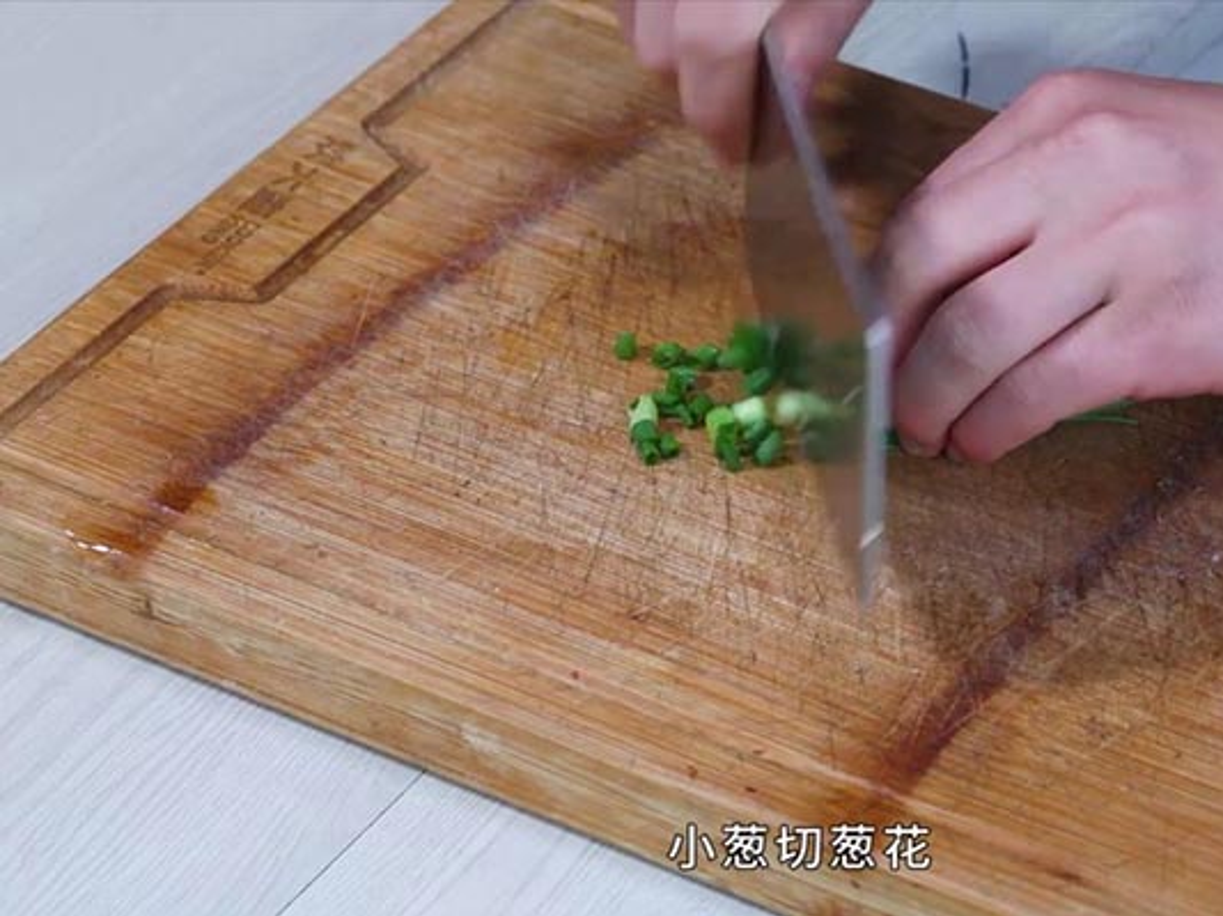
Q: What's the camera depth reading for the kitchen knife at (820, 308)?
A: about 38.9 inches
